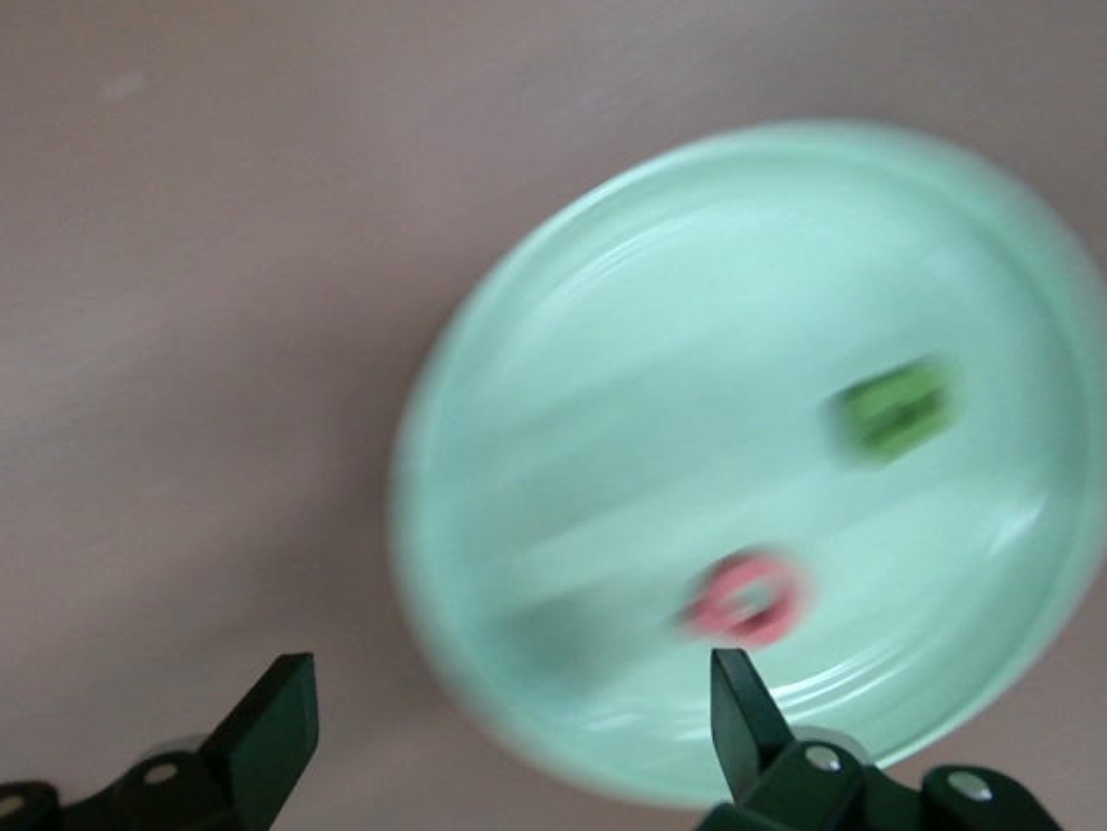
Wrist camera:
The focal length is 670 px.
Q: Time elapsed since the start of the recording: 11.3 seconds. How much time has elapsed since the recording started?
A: 11.3 seconds
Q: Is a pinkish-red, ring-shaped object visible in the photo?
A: Yes, a pinkish-red, ring-shaped object is visible.
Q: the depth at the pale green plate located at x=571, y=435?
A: 7.8 inches
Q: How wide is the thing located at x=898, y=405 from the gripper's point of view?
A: 1.3 inches
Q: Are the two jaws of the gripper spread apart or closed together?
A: The two jaws are spread apart.
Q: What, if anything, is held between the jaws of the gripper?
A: Nothing
